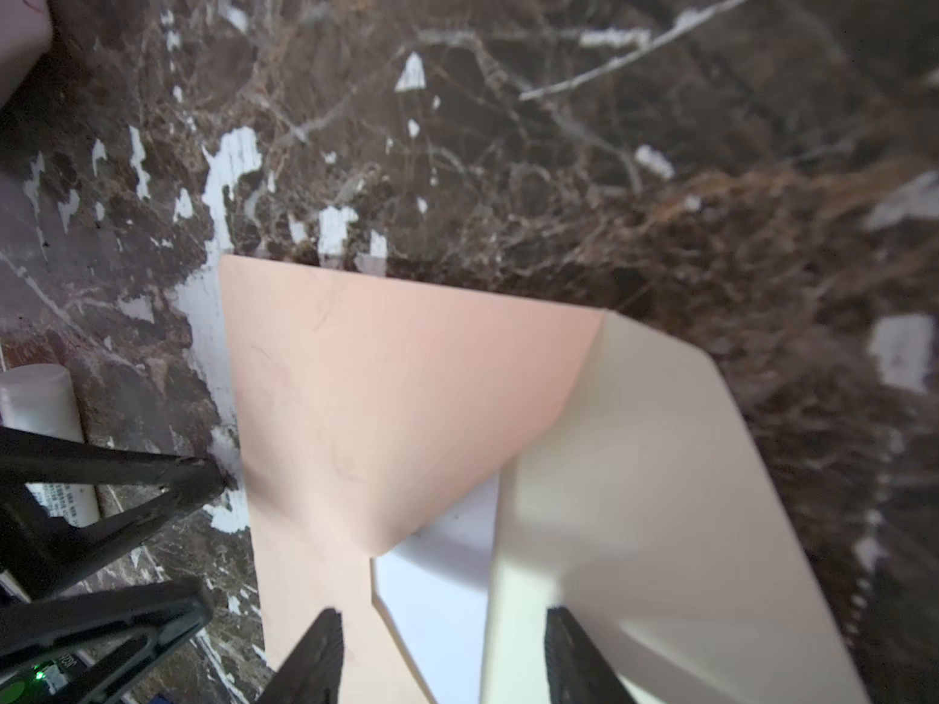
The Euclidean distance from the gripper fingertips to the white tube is 204 mm.
